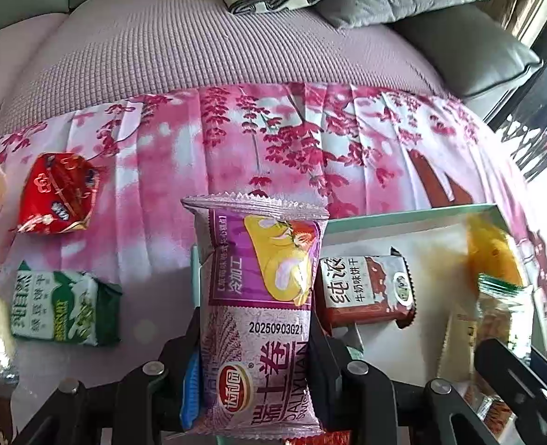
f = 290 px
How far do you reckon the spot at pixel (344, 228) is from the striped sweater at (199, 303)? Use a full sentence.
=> I can't tell, because I don't see any striped sweater.
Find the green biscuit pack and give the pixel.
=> (65, 308)
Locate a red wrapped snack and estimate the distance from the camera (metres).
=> (60, 195), 0.141 m
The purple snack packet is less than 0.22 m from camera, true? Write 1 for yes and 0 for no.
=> 1
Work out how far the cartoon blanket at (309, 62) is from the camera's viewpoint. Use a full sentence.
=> I don't see any cartoon blanket in this image.
